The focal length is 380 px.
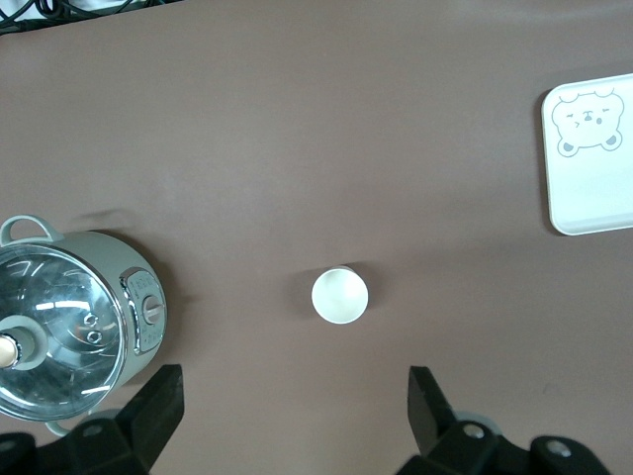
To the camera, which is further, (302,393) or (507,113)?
(302,393)

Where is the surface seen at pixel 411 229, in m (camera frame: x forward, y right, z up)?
(0.593, 0.143, 0.020)

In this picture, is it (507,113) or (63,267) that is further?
(507,113)

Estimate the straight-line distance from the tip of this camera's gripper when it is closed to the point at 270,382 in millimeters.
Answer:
503

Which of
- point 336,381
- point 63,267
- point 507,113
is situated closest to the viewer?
point 63,267

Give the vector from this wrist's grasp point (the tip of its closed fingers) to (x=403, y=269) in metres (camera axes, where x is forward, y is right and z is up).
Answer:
(0.437, 0.141, 0.019)

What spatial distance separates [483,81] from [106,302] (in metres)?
0.624

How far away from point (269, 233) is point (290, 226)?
0.114 feet

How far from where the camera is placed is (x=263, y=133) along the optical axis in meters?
0.587

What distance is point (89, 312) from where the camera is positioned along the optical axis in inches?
21.04

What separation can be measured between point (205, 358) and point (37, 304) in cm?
25.2

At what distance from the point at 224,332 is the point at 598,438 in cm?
63.2

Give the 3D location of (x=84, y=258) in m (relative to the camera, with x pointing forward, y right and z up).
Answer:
(0.493, -0.304, -0.022)

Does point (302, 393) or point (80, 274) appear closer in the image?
point (80, 274)

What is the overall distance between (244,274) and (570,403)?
0.563 m

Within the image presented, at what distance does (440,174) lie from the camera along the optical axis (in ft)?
1.910

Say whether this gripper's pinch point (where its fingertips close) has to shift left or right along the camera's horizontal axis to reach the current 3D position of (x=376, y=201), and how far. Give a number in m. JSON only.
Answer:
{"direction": "right", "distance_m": 0.098}

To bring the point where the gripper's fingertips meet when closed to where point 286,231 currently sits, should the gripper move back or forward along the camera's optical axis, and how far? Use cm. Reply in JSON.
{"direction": "forward", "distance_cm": 43.8}

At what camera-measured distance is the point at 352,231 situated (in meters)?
0.598

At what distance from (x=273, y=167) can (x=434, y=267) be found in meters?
0.295

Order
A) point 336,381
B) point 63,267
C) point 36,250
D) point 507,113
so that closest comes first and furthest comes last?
point 36,250, point 63,267, point 507,113, point 336,381

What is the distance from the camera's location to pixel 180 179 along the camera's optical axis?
0.601 meters

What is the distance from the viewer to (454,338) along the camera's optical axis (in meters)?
0.610

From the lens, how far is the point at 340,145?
22.99 inches

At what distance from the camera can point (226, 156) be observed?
594 millimetres

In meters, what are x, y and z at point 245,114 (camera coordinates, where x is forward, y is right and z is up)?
(0.585, -0.113, 0.195)

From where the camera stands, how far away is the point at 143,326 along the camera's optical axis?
527 mm
